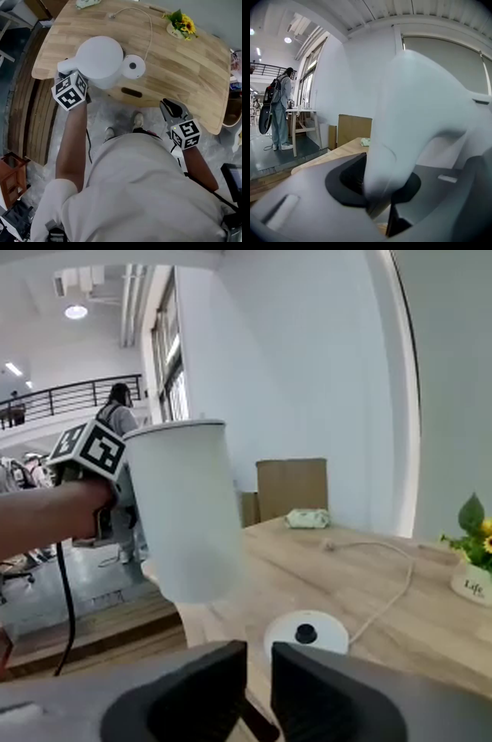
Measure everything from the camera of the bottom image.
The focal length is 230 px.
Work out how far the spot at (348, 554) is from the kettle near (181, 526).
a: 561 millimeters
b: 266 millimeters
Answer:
a
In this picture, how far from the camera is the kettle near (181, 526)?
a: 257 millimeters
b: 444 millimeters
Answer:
a
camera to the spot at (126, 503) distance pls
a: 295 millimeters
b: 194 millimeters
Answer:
a
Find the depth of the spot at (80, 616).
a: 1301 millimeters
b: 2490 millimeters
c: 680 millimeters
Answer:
a
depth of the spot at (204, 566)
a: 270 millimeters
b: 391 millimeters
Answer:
a
